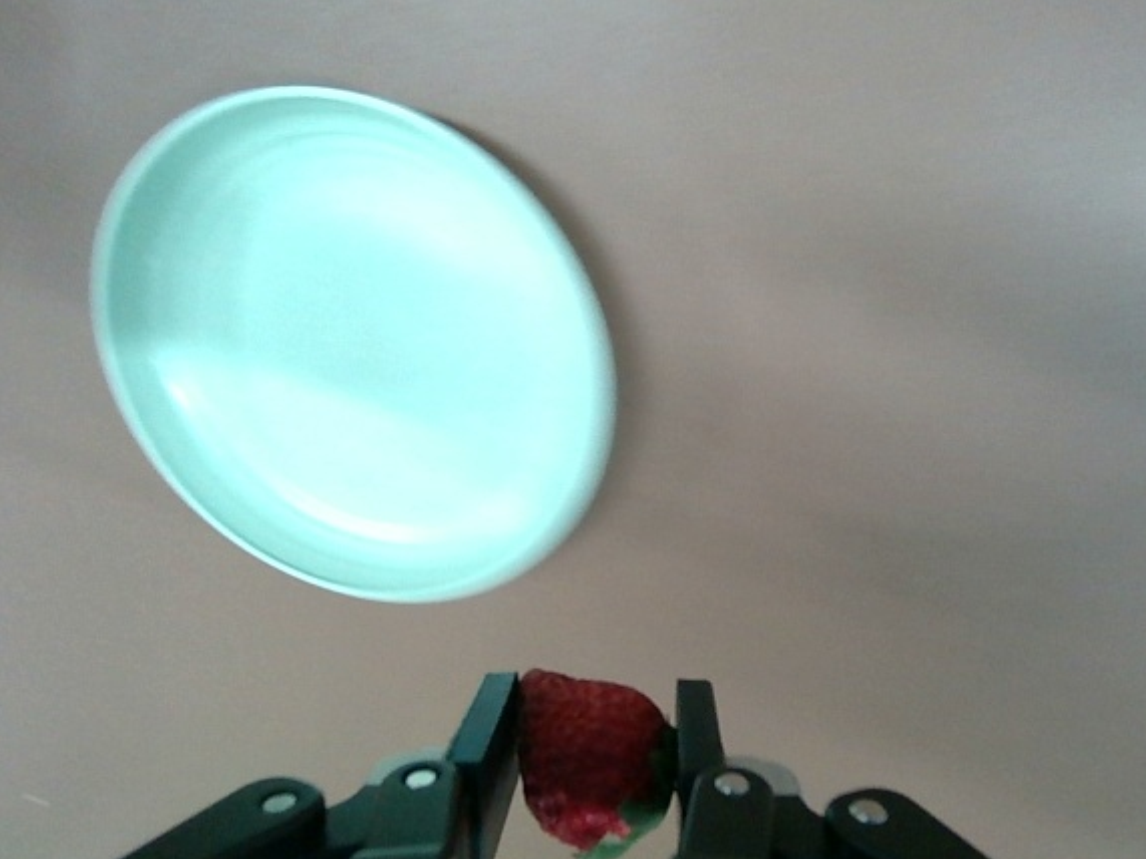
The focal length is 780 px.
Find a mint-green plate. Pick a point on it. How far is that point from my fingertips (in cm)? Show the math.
Where the fingertips would meet: at (595, 750), depth ≈ 16.4 cm
Mint-green plate: at (350, 332), depth ≈ 30.5 cm
Ahead = object depth - fingertip depth = 30.5 - 16.4 = 14.1 cm
Right of the fingertips ≈ -10.5 cm
Down from the fingertips ≈ -11.1 cm
Distance = √(ahead² + right² + down²) = √(14.1² + (-10.5)² + (-11.1)²) = 20.8 cm
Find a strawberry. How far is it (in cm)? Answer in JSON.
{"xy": [595, 739], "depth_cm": 13.6}
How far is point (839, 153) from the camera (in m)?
0.26
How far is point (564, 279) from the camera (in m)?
0.27
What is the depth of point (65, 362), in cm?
33.6
